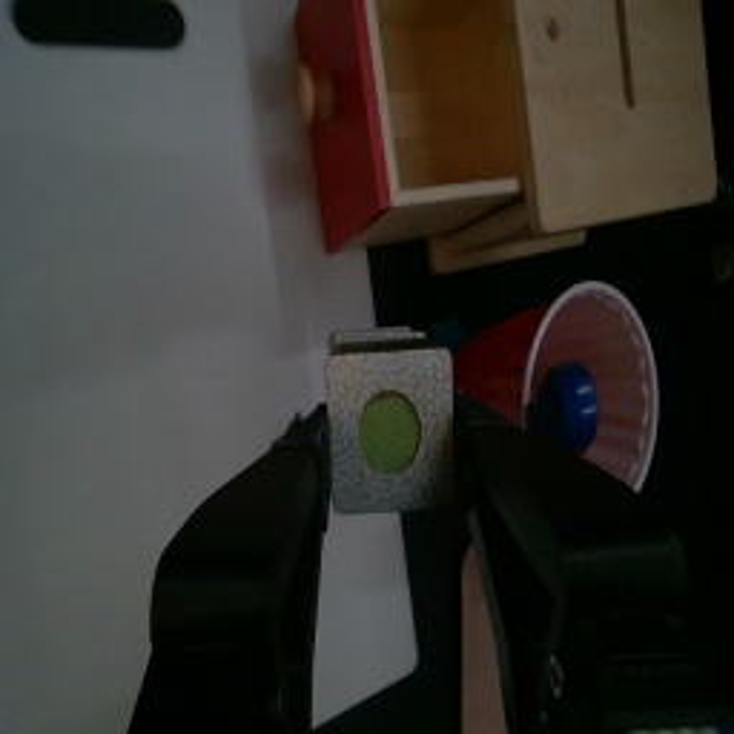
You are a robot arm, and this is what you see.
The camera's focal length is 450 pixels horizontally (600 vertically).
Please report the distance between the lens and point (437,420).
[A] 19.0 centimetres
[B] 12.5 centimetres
[B]

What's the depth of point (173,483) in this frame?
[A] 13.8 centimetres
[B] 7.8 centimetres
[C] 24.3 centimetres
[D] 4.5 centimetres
[C]

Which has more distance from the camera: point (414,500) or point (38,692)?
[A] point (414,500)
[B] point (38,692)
[B]

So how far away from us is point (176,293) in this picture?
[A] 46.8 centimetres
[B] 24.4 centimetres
[B]

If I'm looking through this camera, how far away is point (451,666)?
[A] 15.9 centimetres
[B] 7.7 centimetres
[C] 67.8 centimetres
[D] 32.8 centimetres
[D]

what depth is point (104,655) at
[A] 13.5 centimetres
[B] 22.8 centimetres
[B]

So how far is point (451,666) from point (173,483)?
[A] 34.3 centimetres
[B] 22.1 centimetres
[B]

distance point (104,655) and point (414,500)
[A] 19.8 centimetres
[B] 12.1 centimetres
[A]

